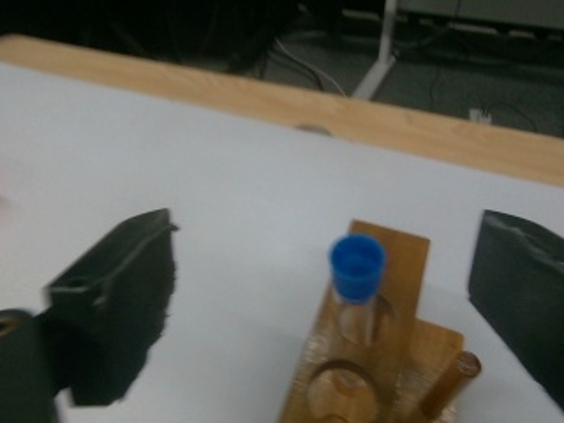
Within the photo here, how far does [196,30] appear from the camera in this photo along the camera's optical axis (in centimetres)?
148.1

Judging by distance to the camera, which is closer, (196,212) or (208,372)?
(208,372)

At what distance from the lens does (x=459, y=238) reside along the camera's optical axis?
267mm

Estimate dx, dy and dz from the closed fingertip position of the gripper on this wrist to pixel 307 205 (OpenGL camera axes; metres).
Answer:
(0.011, 0.011, -0.185)

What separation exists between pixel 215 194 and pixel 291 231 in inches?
2.91

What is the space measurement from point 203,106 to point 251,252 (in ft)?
0.764

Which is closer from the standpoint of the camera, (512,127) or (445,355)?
(445,355)

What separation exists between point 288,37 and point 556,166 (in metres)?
1.769

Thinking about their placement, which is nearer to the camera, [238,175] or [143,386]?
[143,386]

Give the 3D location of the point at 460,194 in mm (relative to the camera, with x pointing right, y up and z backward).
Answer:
(138, 13, -295)

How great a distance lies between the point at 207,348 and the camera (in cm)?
22.6

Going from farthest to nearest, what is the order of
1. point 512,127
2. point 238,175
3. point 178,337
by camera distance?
point 512,127, point 238,175, point 178,337

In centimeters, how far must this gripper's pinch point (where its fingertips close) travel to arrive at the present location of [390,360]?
5.6

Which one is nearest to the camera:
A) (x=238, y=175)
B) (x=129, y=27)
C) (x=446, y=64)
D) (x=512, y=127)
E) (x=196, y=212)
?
(x=196, y=212)

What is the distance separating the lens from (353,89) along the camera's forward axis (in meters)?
1.557

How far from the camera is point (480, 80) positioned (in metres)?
1.541

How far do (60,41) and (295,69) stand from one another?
0.910 metres

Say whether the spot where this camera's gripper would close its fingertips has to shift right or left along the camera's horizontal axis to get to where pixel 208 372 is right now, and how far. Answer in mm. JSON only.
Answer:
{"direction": "left", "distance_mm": 50}

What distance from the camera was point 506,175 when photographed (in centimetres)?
33.3

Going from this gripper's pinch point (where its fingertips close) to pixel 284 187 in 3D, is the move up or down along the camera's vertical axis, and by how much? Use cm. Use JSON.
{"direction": "up", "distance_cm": 2.6}

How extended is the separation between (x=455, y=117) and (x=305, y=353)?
4.760 feet

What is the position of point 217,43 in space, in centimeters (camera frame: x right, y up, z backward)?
(-25.9, 67.9, -153.9)

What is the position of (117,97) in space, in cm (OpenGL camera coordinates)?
(-18.2, 12.5, -42.1)

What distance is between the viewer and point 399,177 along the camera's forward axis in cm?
31.2

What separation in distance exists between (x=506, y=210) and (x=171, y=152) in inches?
11.07

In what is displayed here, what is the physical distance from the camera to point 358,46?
5.845 ft

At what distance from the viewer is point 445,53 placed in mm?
1696
